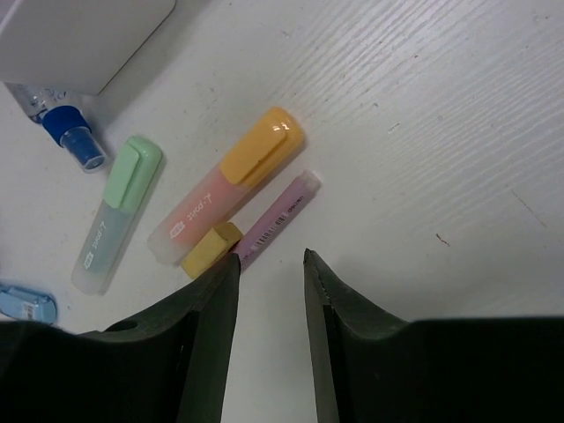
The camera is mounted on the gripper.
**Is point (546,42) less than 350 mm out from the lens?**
Yes.

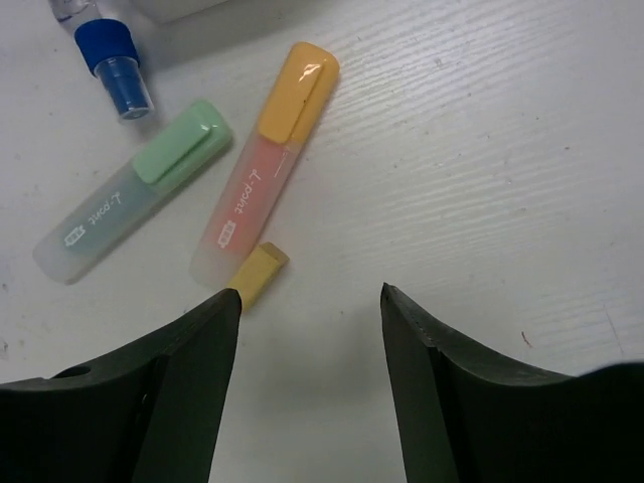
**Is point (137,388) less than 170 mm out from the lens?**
Yes.

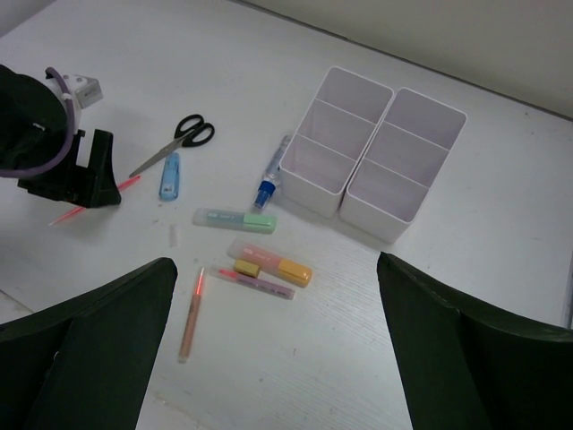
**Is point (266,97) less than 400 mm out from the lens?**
No.

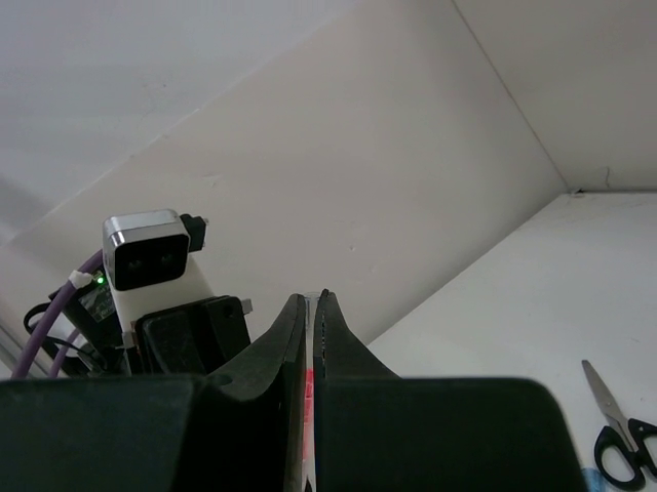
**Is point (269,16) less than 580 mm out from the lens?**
No.

